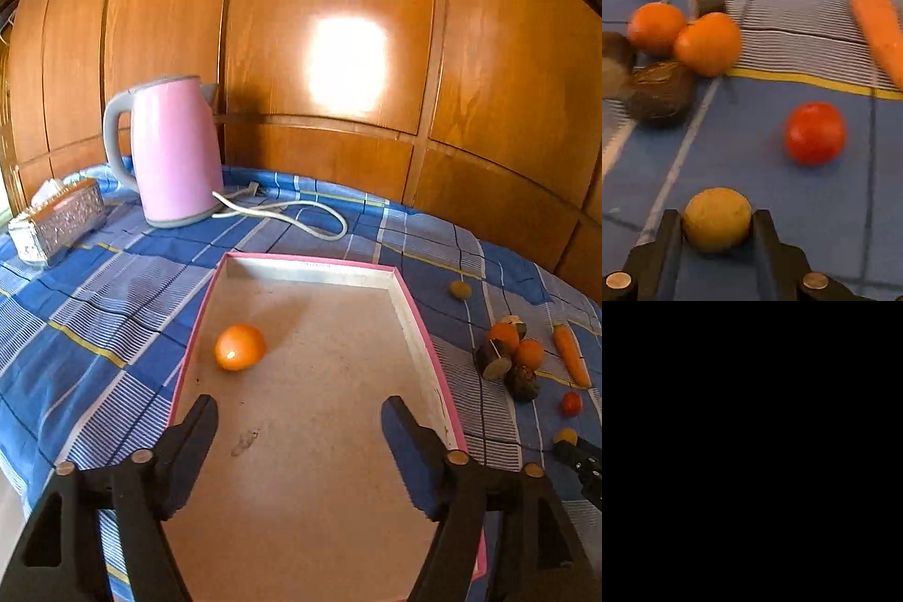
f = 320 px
Compute the depth difference, pixel [778, 166] minus the yellowish fruit at [717, 226]. Answer in cm. Roughly is fine. Answer: 4 cm
what's the real distance the yellowish fruit at [717, 226] to pixel [649, 173]
Answer in cm. Roughly is fine. Answer: 6 cm
Need the farther of pixel [896, 107] and pixel [761, 12] from the camera. Answer: pixel [761, 12]
Less than 10 cm between the lens and pixel [718, 46]? (Y/N) Answer: N
How far is pixel [699, 144] from where the picture was taken in cm? Roughly is fine. Answer: 16 cm
Depth reading at pixel [740, 113] in cm? Roughly is fine. Answer: 18 cm
How much distance separates the camera from pixel [649, 173] in cm? Roughly is fine. Answer: 15 cm
Say how far pixel [896, 107] is from pixel [761, 12]. Answer in cm. Roughly is fine. Answer: 13 cm
